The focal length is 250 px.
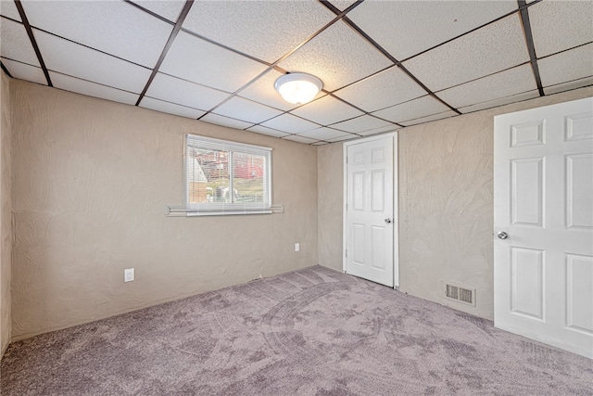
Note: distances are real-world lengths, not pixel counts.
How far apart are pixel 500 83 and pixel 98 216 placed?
3.72m

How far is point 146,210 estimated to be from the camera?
2674 mm

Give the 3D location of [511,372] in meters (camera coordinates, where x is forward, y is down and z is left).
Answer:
(1.74, 1.22, -1.51)

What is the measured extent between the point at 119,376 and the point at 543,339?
3.30 metres

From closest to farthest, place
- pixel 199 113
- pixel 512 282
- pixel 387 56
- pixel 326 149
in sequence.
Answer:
1. pixel 387 56
2. pixel 512 282
3. pixel 199 113
4. pixel 326 149

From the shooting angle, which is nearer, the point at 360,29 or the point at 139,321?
the point at 360,29

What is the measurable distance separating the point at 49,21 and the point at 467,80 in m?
2.68

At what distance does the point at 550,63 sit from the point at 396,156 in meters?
1.70

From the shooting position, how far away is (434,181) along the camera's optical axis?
2951mm

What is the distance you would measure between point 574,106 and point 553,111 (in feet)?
0.39

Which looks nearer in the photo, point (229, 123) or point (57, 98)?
point (57, 98)

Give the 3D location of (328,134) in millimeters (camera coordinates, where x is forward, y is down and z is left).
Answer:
(3578, -909, -461)

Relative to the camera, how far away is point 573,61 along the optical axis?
64.9 inches

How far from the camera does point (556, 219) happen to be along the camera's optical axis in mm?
2047

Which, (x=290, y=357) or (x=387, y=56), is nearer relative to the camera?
(x=387, y=56)

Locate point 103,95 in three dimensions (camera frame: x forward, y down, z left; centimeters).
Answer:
(229, -95, 178)

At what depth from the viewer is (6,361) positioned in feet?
5.92

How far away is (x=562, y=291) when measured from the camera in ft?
6.61

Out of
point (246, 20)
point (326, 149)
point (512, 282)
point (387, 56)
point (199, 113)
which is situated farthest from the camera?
point (326, 149)

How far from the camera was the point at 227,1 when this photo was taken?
1.17 m

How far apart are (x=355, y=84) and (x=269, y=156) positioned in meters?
1.96

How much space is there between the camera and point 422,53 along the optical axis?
1.57 metres

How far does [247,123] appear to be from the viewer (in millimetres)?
3109
